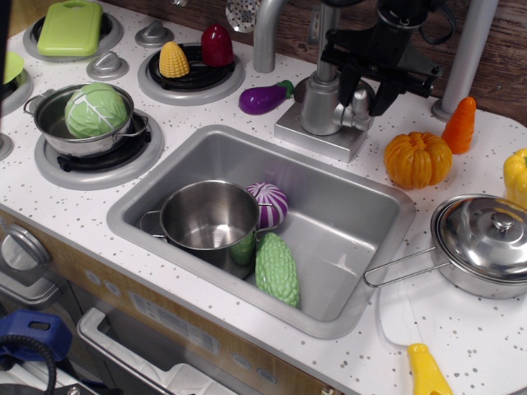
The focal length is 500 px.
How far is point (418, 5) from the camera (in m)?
0.371
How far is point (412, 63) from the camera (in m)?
0.424
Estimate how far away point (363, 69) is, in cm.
44.5
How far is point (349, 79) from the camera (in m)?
0.449
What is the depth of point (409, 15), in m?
0.375
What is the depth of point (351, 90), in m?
0.459
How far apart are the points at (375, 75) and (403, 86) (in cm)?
2.8
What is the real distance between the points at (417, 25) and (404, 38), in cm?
1.6
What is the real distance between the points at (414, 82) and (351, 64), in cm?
5.8
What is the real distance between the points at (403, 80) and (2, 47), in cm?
35.2
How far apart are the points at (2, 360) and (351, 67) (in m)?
0.342
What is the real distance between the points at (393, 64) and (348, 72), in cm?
4.1
